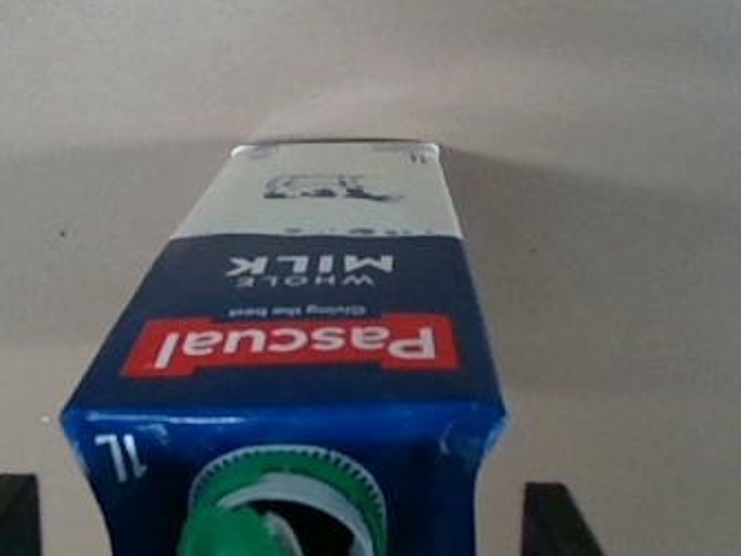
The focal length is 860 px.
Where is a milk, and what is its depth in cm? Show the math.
Location: (294, 400)
Edge pixels: (65, 433), (499, 433)
Size in pixels = 499 - 65 = 434 px
Real size ≈ 6.5 cm
Depth = focal length * real size / size in pixels = 860 * 6.5 / 434 = 12.9 cm
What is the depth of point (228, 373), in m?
0.138
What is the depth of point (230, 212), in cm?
22.5
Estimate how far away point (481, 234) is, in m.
0.313
